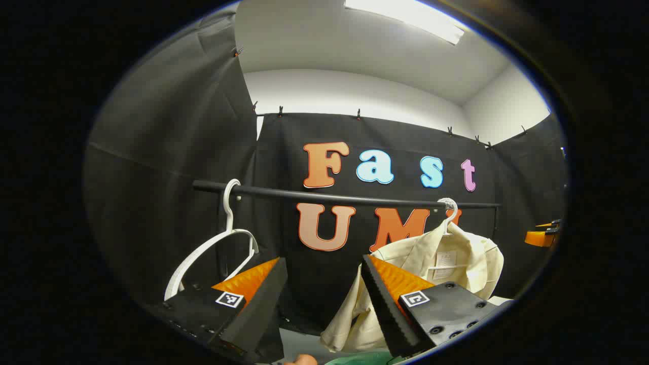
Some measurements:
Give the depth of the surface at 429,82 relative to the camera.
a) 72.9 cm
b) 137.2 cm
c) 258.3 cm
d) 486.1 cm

b)

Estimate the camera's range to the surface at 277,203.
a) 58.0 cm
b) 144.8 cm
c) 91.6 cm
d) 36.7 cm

c)

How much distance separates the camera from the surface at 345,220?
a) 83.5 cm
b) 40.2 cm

a)

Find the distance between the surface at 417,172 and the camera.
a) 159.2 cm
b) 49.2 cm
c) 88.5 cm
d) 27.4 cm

c)

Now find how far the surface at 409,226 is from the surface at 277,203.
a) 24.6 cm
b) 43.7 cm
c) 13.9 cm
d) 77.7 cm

d)

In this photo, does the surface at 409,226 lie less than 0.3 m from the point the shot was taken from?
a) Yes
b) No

b)

